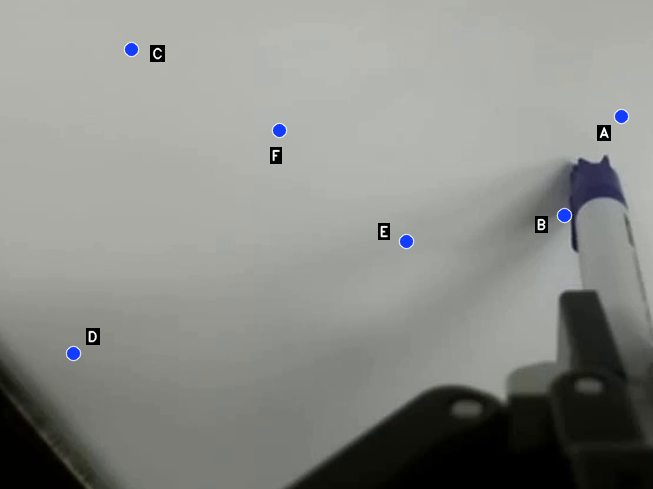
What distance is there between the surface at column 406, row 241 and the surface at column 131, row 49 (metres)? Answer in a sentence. I'd say 0.091 m.
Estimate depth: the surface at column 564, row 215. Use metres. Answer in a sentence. It's 0.270 m away.
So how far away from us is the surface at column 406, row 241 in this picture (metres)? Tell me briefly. Looks like 0.259 m.
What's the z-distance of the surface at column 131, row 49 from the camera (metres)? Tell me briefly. Roughly 0.239 m.
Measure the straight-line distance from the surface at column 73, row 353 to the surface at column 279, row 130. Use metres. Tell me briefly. Close to 0.080 m.
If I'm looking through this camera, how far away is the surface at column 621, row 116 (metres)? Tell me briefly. Roughly 0.272 m from the viewpoint.
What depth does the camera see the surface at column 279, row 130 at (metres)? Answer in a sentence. That's 0.249 m.
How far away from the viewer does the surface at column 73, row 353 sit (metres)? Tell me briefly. Close to 0.241 m.
